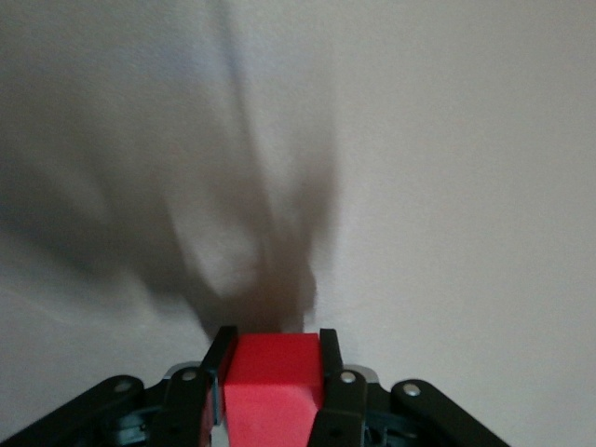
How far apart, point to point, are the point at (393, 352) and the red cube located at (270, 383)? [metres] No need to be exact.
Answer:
Approximately 0.10 metres.
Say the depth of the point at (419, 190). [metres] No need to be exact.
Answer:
Approximately 0.16 metres.
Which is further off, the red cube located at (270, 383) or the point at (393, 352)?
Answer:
The point at (393, 352).
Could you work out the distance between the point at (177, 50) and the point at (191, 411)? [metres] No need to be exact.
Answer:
Approximately 0.11 metres.
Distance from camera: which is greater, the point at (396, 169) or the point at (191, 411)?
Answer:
The point at (396, 169).
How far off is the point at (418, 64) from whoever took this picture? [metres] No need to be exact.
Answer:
Approximately 0.14 metres.
